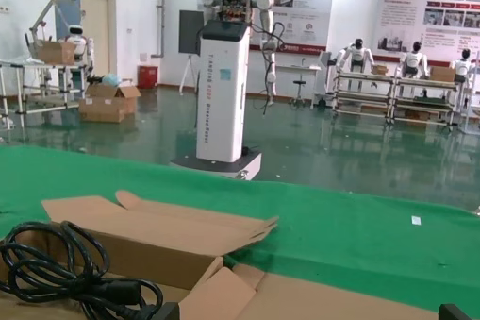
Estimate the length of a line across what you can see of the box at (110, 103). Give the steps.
Real span ≈ 72.0 cm
Edges: (80, 102), (136, 104)
Apparent span = √((136 − 80)² + (104 − 102)²) = 56 px
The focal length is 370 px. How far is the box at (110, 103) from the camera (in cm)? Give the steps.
Distance = focal length × real span / apparent span = 370 × 72.0 / 56 = 475.7 cm
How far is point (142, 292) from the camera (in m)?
0.427
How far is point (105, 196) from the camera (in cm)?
69.5
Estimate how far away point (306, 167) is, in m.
3.581
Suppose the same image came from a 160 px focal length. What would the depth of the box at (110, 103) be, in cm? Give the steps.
Distance = focal length × real span / apparent span = 160 × 72.0 / 56 = 205.7 cm
